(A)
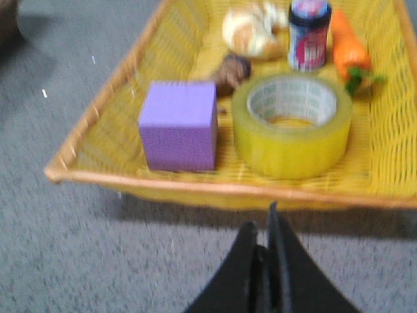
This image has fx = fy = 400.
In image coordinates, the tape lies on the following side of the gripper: right.
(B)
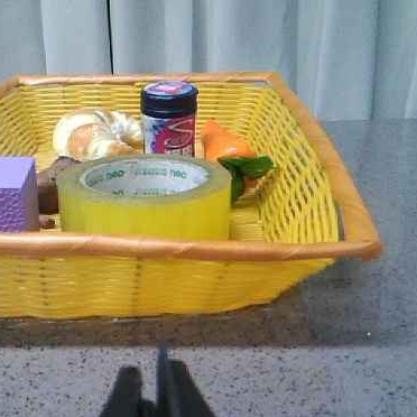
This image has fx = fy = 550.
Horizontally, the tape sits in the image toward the left.
